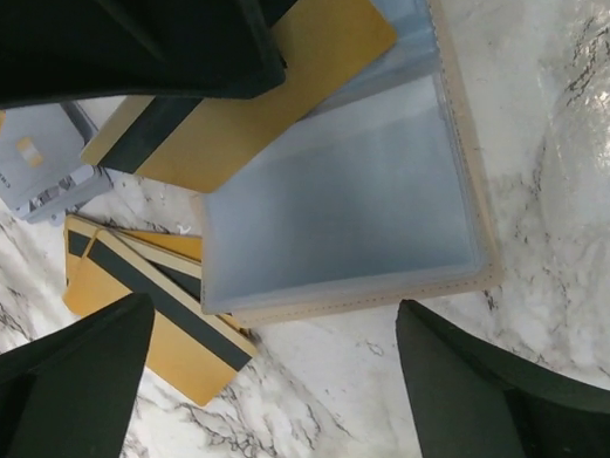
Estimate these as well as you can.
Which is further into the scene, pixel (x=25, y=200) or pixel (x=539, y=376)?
pixel (x=25, y=200)

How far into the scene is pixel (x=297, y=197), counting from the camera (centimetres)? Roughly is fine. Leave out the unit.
16

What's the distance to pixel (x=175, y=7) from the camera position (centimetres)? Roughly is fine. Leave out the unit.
9

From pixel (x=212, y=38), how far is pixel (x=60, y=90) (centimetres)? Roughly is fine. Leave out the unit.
3

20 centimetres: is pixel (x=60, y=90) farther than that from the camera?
no

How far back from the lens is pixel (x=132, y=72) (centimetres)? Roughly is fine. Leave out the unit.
10

